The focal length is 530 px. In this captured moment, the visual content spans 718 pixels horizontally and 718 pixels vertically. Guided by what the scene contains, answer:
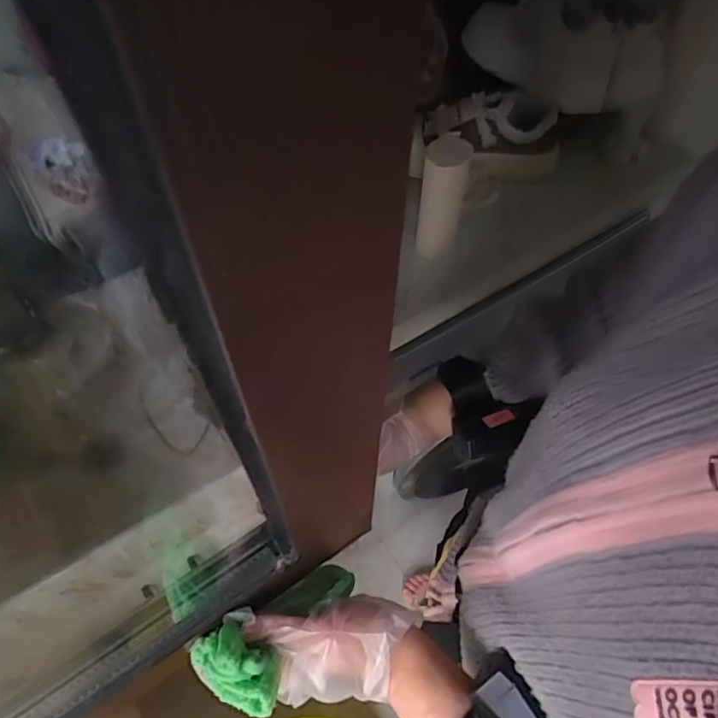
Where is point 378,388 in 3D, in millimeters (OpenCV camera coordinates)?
(14, 22, 394)

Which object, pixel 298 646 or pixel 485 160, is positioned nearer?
pixel 298 646

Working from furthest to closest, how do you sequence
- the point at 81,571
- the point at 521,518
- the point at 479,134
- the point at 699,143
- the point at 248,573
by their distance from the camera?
1. the point at 699,143
2. the point at 479,134
3. the point at 81,571
4. the point at 248,573
5. the point at 521,518

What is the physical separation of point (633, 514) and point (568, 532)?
0.039 metres

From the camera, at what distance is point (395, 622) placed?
1.117 ft

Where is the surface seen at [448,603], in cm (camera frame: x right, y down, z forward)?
(8.5, 23.2, 50.6)

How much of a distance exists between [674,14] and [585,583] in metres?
0.787

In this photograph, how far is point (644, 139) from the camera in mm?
891

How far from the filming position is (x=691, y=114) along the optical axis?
867 mm

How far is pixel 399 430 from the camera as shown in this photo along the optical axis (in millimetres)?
408

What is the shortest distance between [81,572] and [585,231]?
2.589 feet

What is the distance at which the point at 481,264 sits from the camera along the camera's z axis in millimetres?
700

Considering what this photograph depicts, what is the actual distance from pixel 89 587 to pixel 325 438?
0.416 metres

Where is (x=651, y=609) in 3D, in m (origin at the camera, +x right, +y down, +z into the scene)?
(0.118, 0.101, 0.216)

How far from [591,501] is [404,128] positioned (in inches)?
27.32

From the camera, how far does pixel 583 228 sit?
77.7 cm

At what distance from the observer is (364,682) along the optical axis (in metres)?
0.341

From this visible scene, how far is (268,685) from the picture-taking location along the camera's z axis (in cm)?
31.5

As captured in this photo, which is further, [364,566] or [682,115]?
[364,566]

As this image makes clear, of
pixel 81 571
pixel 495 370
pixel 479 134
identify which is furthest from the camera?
pixel 479 134

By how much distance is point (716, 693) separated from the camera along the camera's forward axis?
0.180 metres

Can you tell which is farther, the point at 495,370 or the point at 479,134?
the point at 479,134

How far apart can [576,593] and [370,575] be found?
1256 millimetres
